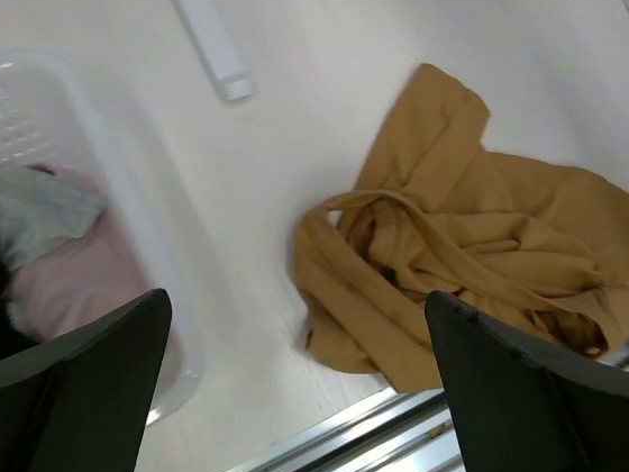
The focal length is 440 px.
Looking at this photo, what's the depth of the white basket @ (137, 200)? 28.5 cm.
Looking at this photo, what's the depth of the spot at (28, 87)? 30.1 cm.
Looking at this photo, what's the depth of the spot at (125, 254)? 29.6 cm.
